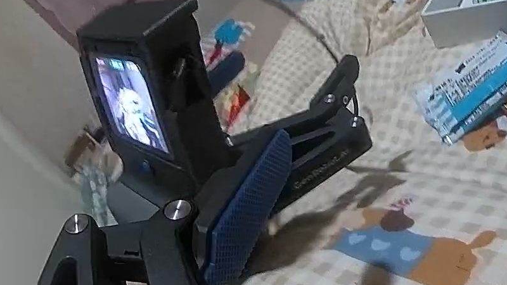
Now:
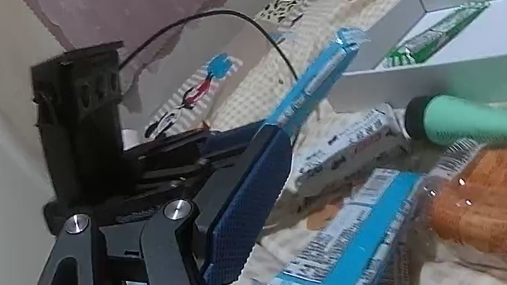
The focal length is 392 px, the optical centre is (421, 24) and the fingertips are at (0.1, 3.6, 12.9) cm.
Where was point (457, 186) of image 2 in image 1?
out of view
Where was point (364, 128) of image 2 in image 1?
[493, 52]
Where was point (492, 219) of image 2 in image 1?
out of view
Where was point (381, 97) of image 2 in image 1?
[484, 28]
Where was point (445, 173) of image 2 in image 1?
out of view
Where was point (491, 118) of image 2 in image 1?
out of view
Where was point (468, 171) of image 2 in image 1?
out of view
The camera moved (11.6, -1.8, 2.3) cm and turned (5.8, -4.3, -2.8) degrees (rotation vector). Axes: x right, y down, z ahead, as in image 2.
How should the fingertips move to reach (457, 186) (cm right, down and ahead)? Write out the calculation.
Same point in image 1: out of view, so can't triangulate
Estimated depth ≈ 16.9 cm
Right of the camera ≈ 1.7 cm
Down from the camera ≈ 7.4 cm
From the fingertips = (right, down, depth) - fingertips = (1.7, 7.4, 16.9) - (0.1, 3.6, 12.9) = (1.6, 3.8, 4.0) cm
Would the fingertips close on that exact spot? no
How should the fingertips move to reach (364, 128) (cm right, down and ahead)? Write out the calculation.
Same point in image 1: (493, 52)
Lens distortion: small
With the camera's turn undone = (493, 52) rotated by (-5.8, 4.3, 2.8) degrees = (523, 97)
Parallax in x = 523 - 364 = 159 px
Pixels from centre = 523 - 421 = 102 px
Depth = (focal length * move right - pixels from centre * move ahead) / parallax = (392 * 11.6 - 102 * 2.3) / 159 = (4547.2 - 234.6) / 159 = 4312.6 / 159 = 27.1 cm
Right of the camera ≈ -4.1 cm
Down from the camera ≈ 7.5 cm
From the fingertips = (right, down, depth) - fingertips = (-4.1, 7.5, 27.1) - (0.1, 3.6, 12.9) = (-4.2, 3.9, 14.2) cm
Would the fingertips close on that exact spot? no
